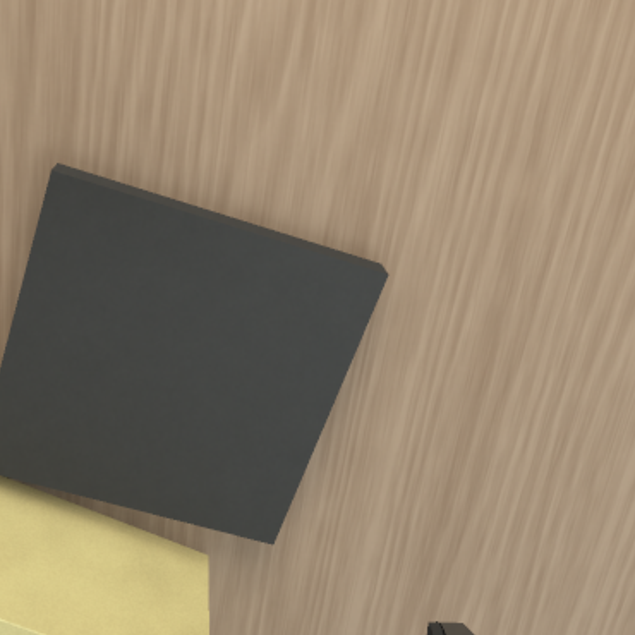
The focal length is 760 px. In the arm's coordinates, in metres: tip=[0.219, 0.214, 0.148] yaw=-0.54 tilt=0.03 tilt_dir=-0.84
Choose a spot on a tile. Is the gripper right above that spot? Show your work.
Tile: pixel (172, 356)
Spot straight below the gripper: (137, 364)
Offset right in the picture ≈ 0.010 m
Offset up in the picture ≈ 0.003 m
Picture right, in the arm's axes = (cos(yaw), sin(yaw)) = (cos(-0.54), sin(-0.54)) = (0.858, -0.514)
Picture up, in the arm's axes = (-sin(yaw), cos(yaw)) = (0.514, 0.858)
Move = offset right × picture right + offset up × picture up = 0.010 × (0.858, -0.514) + 0.003 × (0.514, 0.858) = (0.010, -0.003) m
Goal = tip + move = (0.219, 0.214) + (0.010, -0.003) = (0.229, 0.211) m
Length of the move = √(0.010² + (-0.003)²) = 0.010 m
Lined up (within 0.02 m)? 0.010 < 0.02, so yes
